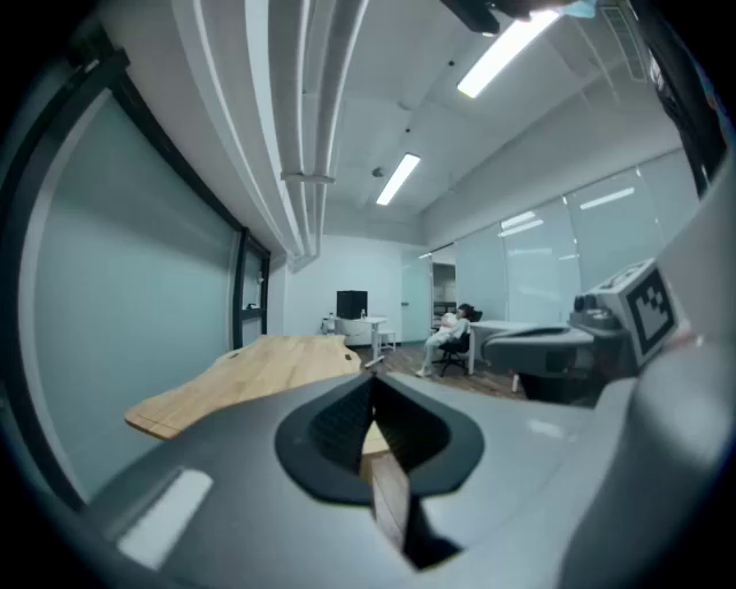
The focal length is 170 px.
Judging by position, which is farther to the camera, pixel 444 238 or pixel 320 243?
pixel 444 238

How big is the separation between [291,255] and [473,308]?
3561 millimetres

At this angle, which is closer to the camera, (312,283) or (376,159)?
(376,159)

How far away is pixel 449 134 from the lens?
6.736 ft

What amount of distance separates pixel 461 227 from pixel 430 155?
165.2cm

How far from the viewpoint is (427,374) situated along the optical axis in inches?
93.52

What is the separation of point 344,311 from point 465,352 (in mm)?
2131

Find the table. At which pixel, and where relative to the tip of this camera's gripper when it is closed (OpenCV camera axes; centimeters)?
(248,374), offset (-54.2, 33.3, 51.8)

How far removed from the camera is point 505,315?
96.64 inches

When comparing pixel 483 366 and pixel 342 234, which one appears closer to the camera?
pixel 483 366

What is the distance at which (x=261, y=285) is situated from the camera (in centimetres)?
241.9

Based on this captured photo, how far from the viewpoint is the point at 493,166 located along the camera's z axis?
246.0cm

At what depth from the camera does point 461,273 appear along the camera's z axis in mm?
3527

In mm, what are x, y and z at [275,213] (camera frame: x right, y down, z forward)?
(-1085, -849, 1762)

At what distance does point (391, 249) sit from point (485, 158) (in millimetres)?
2933

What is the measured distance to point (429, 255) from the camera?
469.4cm

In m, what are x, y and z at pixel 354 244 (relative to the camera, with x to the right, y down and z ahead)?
(-0.371, -1.049, 4.158)

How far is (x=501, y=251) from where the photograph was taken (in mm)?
2561

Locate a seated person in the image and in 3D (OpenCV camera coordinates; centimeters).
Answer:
(450, 335), at (109.4, 65.7, 219.4)
